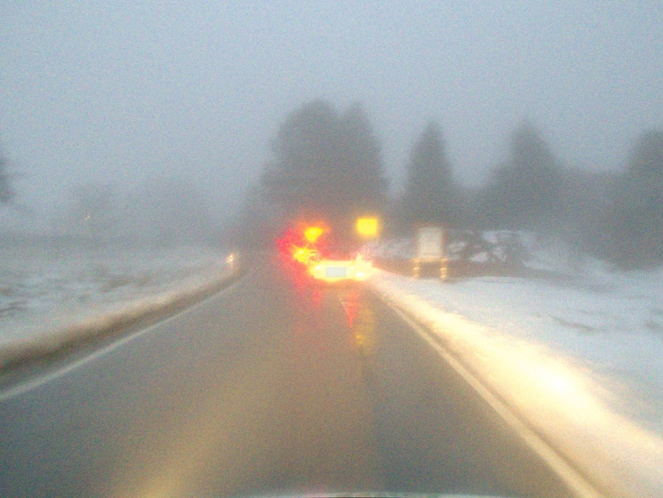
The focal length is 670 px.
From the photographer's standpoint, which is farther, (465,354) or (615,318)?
(615,318)

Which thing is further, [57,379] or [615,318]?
[615,318]

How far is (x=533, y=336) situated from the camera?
11.0 metres

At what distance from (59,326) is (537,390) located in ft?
26.4

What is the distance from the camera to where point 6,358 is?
350 inches

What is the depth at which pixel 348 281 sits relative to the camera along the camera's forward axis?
23994mm

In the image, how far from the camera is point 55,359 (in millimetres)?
9252

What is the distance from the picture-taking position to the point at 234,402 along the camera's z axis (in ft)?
21.8

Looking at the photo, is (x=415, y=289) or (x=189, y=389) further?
(x=415, y=289)

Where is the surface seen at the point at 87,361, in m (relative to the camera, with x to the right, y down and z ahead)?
(-3.30, 1.44, 9.19)

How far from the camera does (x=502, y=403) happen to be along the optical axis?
6.76 m

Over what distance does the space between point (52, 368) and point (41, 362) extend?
308mm

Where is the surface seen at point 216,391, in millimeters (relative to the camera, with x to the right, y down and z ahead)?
(-1220, 1440, 7186)

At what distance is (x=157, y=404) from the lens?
6500 mm

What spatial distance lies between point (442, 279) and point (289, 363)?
786 inches

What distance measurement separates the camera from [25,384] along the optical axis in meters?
7.55

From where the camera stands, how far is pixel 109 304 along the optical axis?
16.5m

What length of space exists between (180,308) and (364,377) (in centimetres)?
983

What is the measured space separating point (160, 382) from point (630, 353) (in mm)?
6696

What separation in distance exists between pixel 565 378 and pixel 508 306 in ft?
37.8

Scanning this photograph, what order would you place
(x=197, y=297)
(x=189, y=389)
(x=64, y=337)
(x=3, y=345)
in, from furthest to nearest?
(x=197, y=297) → (x=64, y=337) → (x=3, y=345) → (x=189, y=389)

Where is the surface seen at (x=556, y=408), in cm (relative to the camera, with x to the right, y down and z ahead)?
(215, 145, 633)

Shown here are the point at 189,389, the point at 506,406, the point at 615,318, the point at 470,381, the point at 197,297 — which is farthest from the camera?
the point at 197,297
